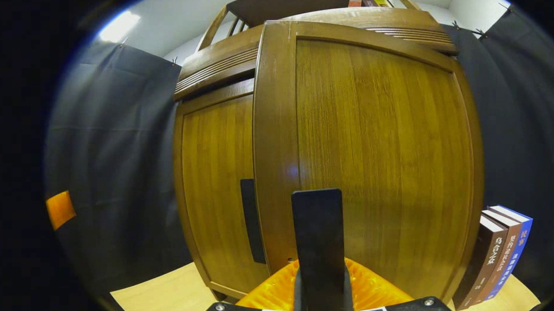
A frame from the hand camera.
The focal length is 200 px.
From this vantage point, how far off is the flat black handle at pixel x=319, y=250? 0.10 metres
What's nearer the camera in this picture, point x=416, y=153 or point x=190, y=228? Point x=416, y=153
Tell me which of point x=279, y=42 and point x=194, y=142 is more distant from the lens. Point x=194, y=142
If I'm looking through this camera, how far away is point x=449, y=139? 0.16 metres
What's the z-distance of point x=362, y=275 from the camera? 0.09 metres
